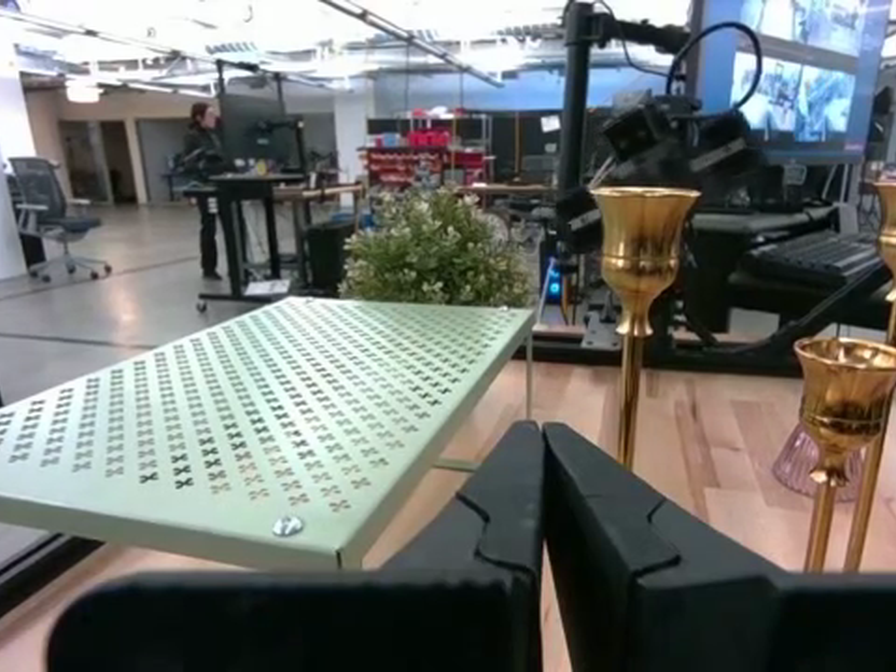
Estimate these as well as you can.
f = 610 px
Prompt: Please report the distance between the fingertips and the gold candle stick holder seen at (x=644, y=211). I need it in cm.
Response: About 9.3cm

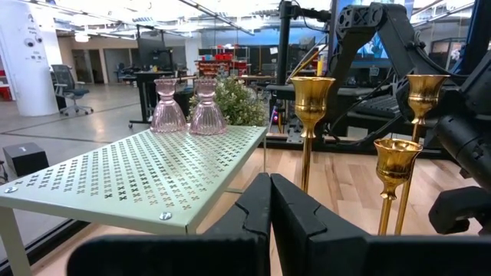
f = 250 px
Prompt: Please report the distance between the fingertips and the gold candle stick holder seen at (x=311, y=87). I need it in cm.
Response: About 9.6cm

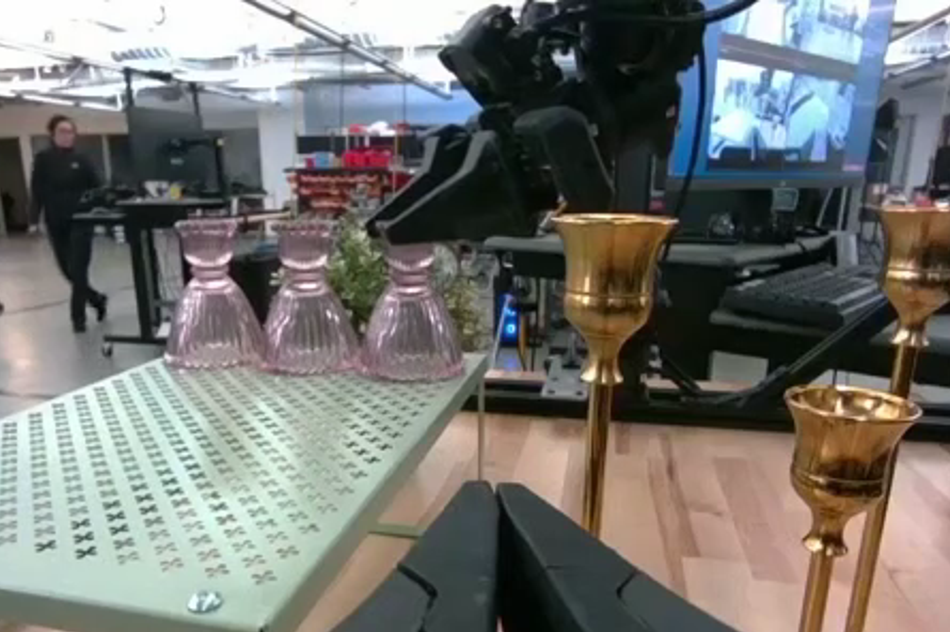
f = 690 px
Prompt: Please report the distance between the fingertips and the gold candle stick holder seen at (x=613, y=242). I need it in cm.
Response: About 9.5cm

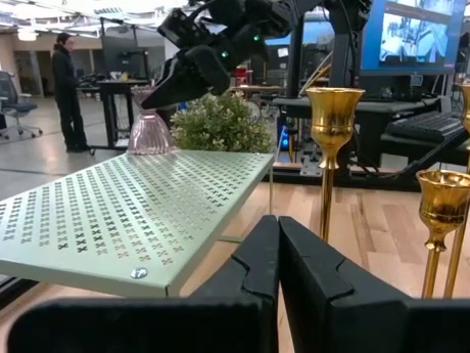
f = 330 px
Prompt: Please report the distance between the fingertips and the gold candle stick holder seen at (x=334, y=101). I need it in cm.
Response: About 9.2cm

